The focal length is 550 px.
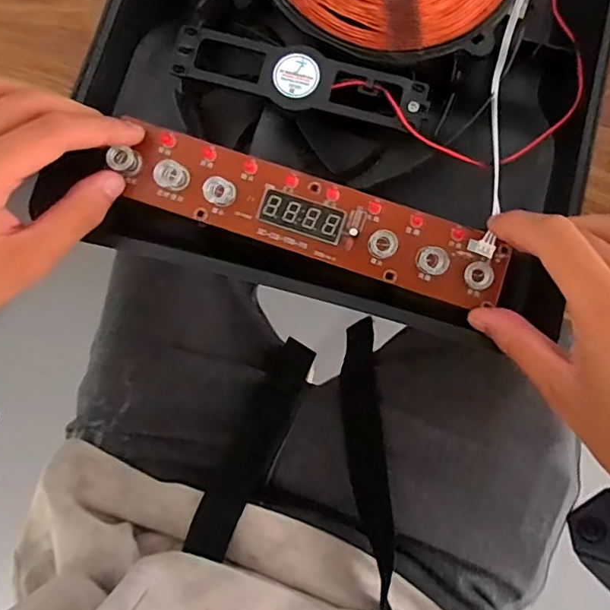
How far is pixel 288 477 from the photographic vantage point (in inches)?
18.63

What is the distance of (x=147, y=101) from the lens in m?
0.32

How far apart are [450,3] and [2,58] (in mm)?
279

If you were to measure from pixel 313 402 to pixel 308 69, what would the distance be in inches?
12.14

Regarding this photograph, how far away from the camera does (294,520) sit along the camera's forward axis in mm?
450

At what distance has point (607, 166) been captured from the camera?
1.019ft

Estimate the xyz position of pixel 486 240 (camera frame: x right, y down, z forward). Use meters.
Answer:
(0.091, -0.033, 0.264)

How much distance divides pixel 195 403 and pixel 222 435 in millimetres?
36

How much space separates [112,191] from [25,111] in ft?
0.17

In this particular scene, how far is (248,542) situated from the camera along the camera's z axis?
0.43 meters

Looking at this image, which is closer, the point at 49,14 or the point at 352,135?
the point at 352,135

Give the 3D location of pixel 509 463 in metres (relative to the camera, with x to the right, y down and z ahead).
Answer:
(0.173, 0.129, 0.473)

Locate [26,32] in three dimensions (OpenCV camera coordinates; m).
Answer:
(-0.179, -0.177, 0.345)

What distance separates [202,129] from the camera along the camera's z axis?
0.31 m

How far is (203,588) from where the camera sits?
1.188ft

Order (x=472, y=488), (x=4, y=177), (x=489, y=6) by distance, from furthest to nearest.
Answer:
(x=472, y=488) → (x=489, y=6) → (x=4, y=177)

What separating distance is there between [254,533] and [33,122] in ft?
1.05

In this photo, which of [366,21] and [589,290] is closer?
[589,290]

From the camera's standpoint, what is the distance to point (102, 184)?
267mm

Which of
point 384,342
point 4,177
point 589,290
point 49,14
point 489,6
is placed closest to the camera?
point 589,290

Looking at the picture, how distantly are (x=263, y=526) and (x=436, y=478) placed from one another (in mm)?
148

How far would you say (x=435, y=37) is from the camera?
27.4 centimetres

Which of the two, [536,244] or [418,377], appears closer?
[536,244]
